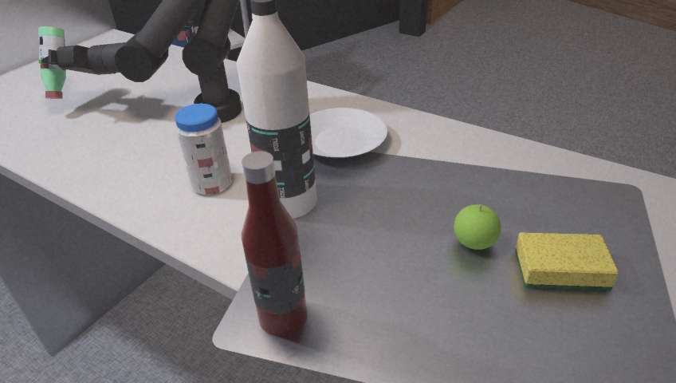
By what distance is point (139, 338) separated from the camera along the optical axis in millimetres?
1661

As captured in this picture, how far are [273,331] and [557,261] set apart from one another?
1.171 feet

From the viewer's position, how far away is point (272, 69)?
63.8 cm

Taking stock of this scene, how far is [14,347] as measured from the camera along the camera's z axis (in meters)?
1.65

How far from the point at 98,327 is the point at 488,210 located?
1465 millimetres

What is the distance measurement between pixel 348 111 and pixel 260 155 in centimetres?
50.5

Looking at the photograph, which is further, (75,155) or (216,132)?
(75,155)

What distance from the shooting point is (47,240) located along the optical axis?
1.48m

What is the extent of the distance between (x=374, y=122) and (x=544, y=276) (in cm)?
43.2

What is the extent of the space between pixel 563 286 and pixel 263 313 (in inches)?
14.56

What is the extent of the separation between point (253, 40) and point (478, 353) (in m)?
0.45

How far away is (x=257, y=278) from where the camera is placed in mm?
562

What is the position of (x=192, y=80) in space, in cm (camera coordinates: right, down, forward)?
(-32.4, -24.6, 116.6)

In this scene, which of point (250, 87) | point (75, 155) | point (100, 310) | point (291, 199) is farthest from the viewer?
point (100, 310)

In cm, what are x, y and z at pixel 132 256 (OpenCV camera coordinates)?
(-69.4, 22.0, 177.0)

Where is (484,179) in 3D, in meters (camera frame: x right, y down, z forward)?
(0.235, -0.020, 0.839)

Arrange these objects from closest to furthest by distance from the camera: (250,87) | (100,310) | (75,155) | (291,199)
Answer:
(250,87) < (291,199) < (75,155) < (100,310)

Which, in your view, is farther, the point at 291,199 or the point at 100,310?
the point at 100,310

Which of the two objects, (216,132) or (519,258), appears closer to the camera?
(519,258)

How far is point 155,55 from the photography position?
3.014ft

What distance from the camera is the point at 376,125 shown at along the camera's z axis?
94.9 cm

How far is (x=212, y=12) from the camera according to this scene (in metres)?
0.89

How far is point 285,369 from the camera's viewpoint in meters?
1.55
